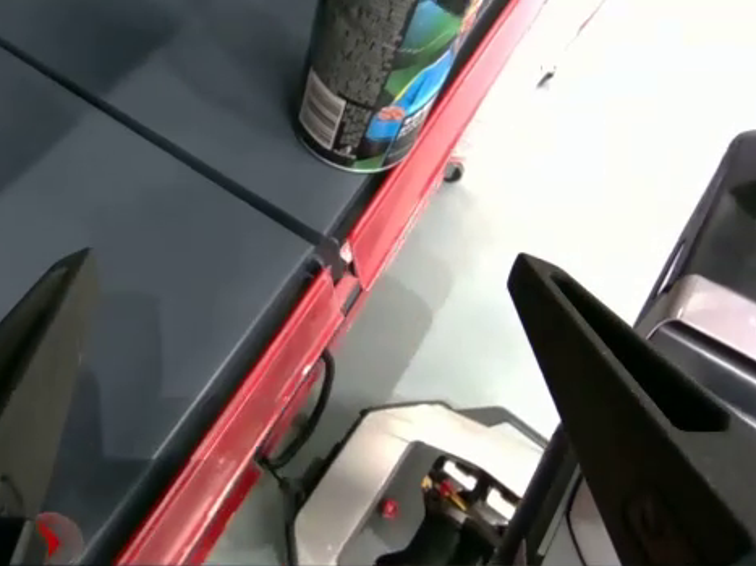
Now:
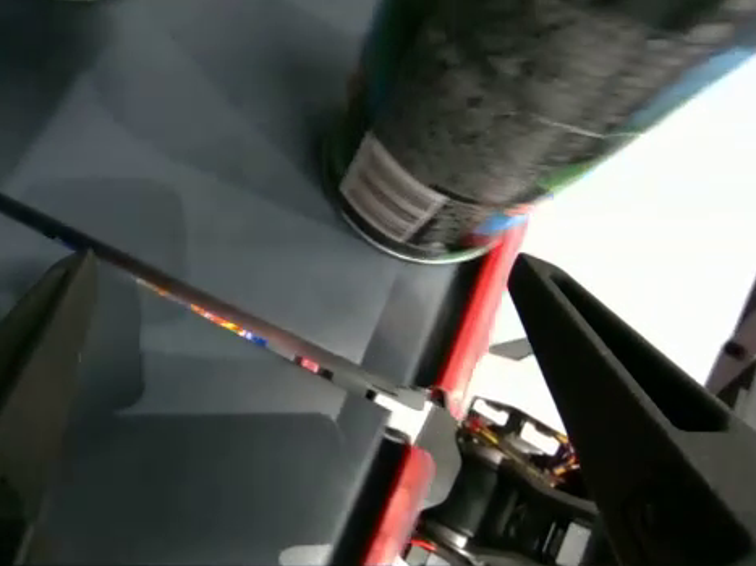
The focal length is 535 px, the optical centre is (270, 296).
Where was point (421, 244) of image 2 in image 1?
[341, 150]
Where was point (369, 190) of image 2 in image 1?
[311, 109]
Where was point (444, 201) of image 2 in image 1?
[345, 105]
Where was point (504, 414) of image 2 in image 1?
[474, 479]
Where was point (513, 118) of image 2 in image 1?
[362, 41]
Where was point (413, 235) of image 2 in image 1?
[335, 140]
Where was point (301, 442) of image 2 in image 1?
[254, 249]
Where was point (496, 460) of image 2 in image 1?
[460, 520]
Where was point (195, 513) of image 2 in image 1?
[183, 275]
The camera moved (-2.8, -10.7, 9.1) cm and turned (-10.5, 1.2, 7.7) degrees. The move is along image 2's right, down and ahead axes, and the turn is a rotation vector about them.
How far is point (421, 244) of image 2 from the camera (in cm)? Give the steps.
In image 1: (341, 150)
Lens distortion: small
With the camera's turn undone = (341, 150) rotated by (10.5, -1.2, -7.7) degrees = (306, 30)
Disparity in y = 30 − 244 = -214 px
Pixels from centre = 30 − 296 = -266 px
Depth = (focal length × move down − pixels from centre × move ahead) ÷ disparity = (535 × (-10.7) − (-266) × 9.1) ÷ (-214) = (-5724.5 − (-2420.6)) ÷ (-214) = -3303.9 ÷ (-214) = 15.4 cm
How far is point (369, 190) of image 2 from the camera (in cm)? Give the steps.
In image 1: (311, 109)
Lens distortion: small
With the camera's turn undone = (311, 109) rotated by (10.5, -1.2, -7.7) degrees = (268, -13)
Disparity in y = -13 − 190 = -203 px
Pixels from centre = -13 − 296 = -309 px
Depth = (focal length × move down − pixels from centre × move ahead) ÷ disparity = (535 × (-10.7) − (-309) × 9.1) ÷ (-203) = (-5724.5 − (-2811.9)) ÷ (-203) = -2912.6 ÷ (-203) = 14.3 cm
